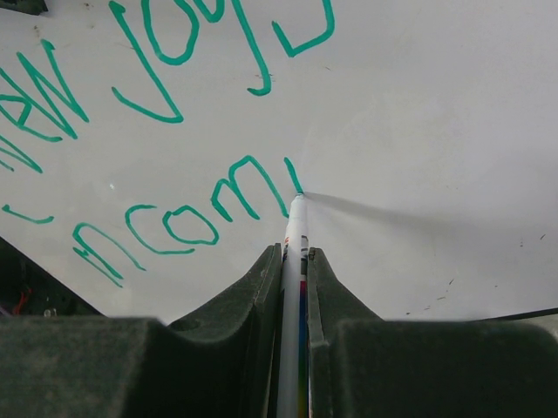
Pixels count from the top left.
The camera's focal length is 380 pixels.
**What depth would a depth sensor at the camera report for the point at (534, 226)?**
The depth is 18.8 cm.

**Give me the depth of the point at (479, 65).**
It's about 14.1 cm away.

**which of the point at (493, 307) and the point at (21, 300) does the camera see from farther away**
The point at (21, 300), by depth.

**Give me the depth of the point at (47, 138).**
Around 20.0 cm.

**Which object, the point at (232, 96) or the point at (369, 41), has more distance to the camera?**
It would be the point at (232, 96).

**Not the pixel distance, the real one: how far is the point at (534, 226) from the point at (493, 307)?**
~7.0 cm

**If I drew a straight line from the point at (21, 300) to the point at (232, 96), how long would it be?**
About 43.8 cm apart.

